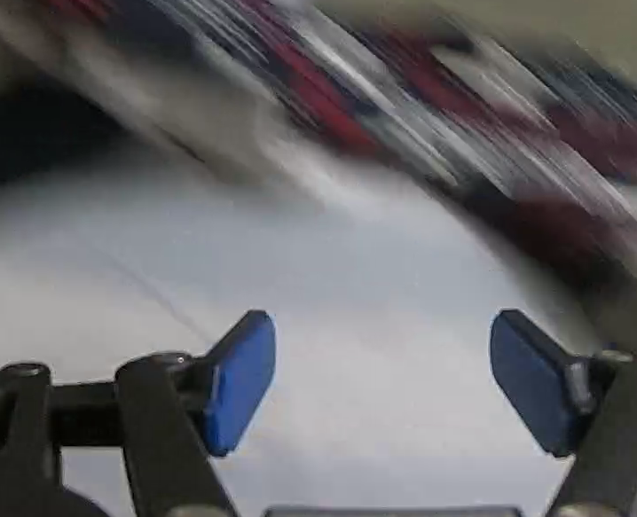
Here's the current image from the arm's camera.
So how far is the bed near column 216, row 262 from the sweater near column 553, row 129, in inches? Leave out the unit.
9.0
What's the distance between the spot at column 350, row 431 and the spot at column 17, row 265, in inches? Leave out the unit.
5.5
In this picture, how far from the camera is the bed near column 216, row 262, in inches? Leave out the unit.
10.8
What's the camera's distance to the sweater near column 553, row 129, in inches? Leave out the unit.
15.2
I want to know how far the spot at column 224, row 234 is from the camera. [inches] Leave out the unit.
11.3
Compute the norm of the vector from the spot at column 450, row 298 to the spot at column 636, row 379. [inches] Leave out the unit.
7.9
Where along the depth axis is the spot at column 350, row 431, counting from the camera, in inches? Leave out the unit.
9.1
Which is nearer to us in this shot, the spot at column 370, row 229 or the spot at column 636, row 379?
spot at column 636, row 379
